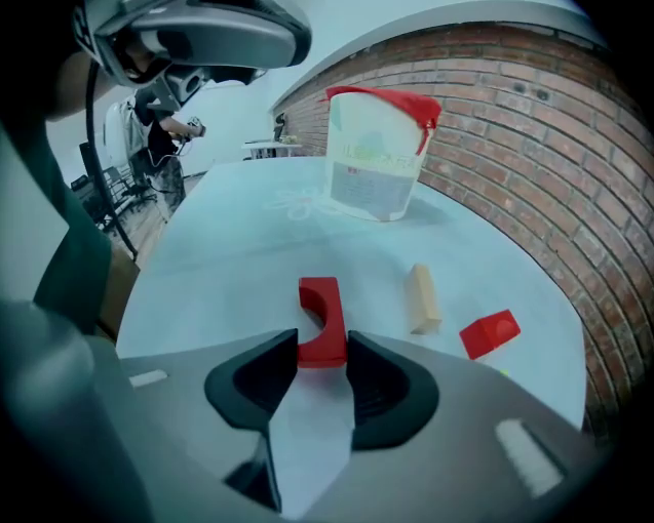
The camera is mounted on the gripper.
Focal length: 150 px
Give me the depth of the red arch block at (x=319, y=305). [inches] The depth is 5 inches.
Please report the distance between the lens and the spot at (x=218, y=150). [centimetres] Estimated at 244 centimetres.
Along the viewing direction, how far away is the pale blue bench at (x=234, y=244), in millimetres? 192 millimetres.
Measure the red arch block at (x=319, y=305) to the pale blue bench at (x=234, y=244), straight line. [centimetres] Around 15 centimetres.
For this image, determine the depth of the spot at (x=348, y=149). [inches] Depth: 8 inches.
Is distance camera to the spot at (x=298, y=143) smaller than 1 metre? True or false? False.
